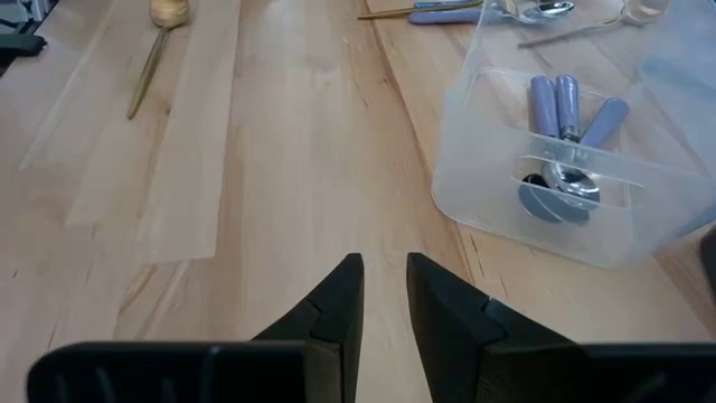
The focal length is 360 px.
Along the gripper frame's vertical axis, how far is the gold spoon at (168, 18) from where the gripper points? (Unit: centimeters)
10.1 cm up
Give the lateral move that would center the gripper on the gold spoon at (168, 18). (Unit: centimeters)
19.6 cm left
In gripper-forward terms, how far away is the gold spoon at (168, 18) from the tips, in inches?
11.8 in
